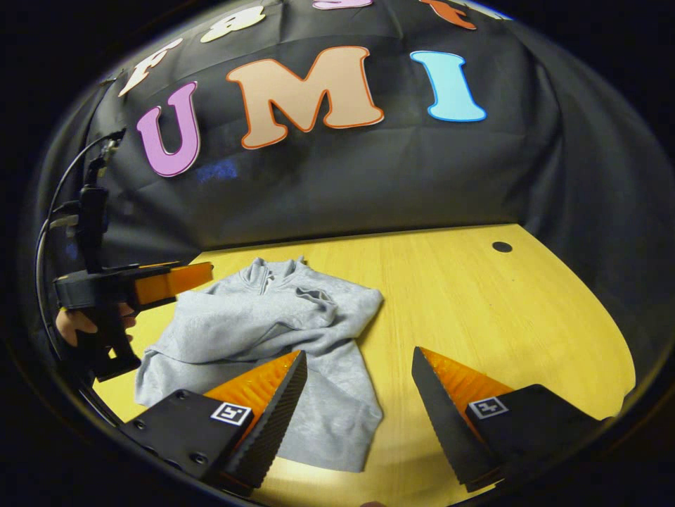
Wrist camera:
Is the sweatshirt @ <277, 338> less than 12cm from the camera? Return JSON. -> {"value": false}
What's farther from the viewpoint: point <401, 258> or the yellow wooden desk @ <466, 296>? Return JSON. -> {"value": "point <401, 258>"}
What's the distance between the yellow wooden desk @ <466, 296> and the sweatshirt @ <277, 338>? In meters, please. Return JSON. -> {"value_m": 0.331}
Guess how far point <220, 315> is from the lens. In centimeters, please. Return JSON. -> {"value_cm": 38.0}
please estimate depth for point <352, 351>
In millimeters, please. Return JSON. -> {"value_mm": 285}
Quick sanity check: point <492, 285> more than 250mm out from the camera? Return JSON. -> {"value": true}
